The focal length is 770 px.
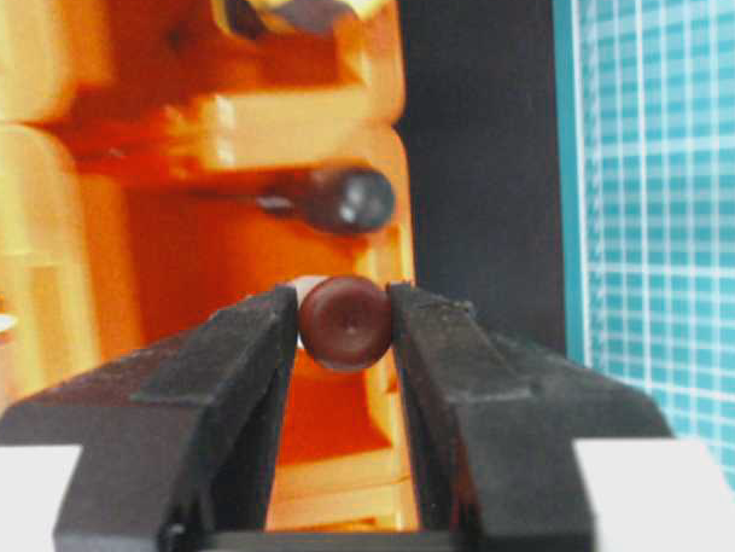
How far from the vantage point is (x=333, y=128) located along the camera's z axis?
0.222 metres

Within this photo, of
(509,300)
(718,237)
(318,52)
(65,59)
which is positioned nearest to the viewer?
(65,59)

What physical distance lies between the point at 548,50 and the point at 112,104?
0.647 ft

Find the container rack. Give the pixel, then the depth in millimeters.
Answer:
(204, 163), 219 millimeters

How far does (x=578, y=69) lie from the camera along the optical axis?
34.3 centimetres

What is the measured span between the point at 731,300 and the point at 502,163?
127 millimetres

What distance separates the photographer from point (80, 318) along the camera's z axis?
0.173 meters

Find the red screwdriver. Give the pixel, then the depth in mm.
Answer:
(344, 321), 144 mm

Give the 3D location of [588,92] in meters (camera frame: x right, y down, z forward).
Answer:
(0.098, -0.082, 0.341)

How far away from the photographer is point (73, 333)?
173mm

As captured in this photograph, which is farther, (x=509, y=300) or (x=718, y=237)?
(x=509, y=300)

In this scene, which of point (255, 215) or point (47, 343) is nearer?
point (47, 343)

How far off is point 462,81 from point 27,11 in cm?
26.7

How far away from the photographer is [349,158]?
8.83 inches

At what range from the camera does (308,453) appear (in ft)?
0.762

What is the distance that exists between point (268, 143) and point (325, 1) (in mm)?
43

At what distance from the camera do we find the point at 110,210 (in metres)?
0.197

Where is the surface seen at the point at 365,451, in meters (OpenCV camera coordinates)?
(-0.001, 0.052, 0.231)

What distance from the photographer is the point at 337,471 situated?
22.9cm
